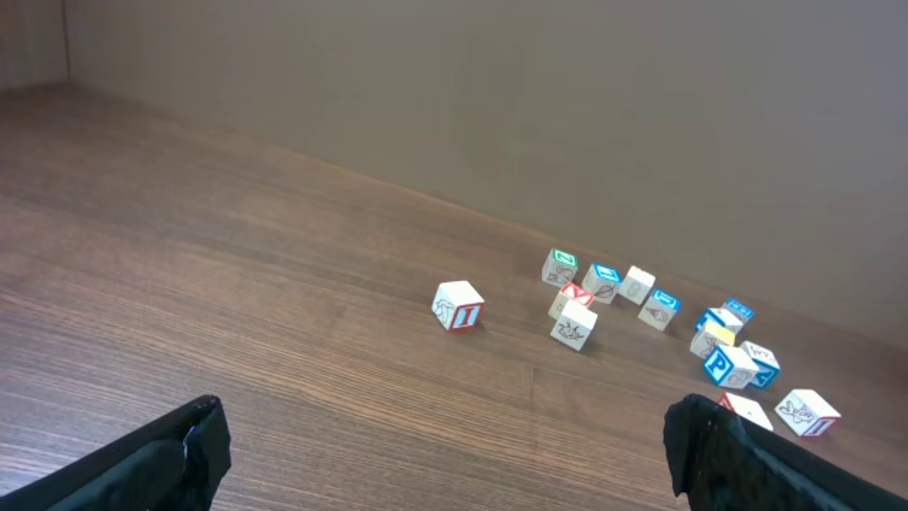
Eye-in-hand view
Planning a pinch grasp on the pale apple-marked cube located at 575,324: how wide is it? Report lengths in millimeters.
30 millimeters
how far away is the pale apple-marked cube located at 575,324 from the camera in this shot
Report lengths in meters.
Close to 0.415 meters.
